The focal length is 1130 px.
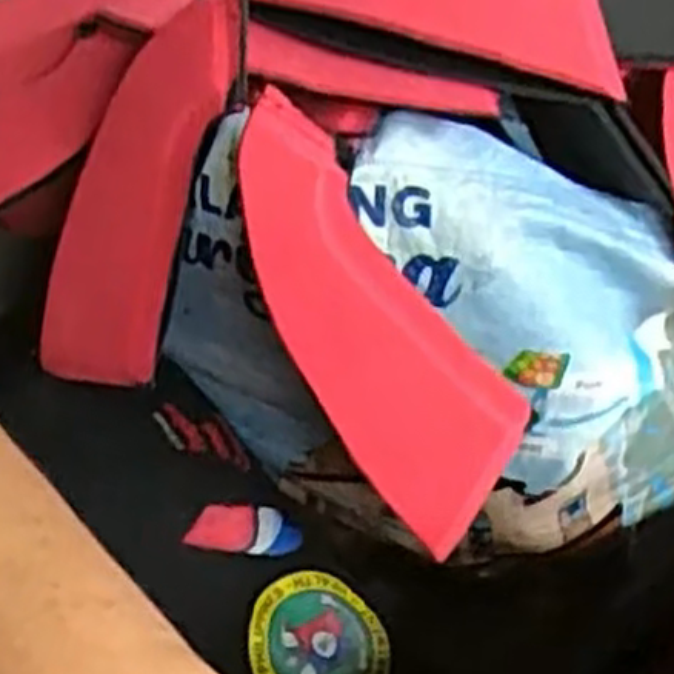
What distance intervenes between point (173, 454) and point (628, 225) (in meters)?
0.23

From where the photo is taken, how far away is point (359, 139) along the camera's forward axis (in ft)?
1.50

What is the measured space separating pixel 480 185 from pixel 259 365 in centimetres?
13.7

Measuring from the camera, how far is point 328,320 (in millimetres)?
457

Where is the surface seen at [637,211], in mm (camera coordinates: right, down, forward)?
(128, -52, 509)

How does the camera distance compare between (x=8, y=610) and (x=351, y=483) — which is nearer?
(x=8, y=610)

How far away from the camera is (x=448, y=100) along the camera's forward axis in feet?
1.49

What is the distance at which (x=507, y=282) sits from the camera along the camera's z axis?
466 millimetres

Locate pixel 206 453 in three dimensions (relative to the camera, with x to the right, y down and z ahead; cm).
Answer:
(-6.1, 5.5, 52.9)

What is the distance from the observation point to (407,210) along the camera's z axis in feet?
1.50

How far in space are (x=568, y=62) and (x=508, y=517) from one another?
0.20m

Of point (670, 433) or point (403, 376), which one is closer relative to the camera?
point (403, 376)

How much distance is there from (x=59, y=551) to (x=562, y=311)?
27.2 centimetres

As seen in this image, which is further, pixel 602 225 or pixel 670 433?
pixel 670 433

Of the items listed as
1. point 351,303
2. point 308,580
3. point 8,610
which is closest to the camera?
point 8,610

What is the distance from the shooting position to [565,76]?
17.07 inches

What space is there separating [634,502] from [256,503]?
17.6 cm

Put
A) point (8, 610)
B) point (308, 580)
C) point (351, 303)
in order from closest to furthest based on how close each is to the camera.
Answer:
point (8, 610) → point (351, 303) → point (308, 580)

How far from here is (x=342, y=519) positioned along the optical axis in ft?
1.91

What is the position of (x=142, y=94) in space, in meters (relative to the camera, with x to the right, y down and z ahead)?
(-0.082, -0.100, 0.481)

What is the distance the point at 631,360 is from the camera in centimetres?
48.7

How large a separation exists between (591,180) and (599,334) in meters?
0.07

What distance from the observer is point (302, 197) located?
44.9 centimetres
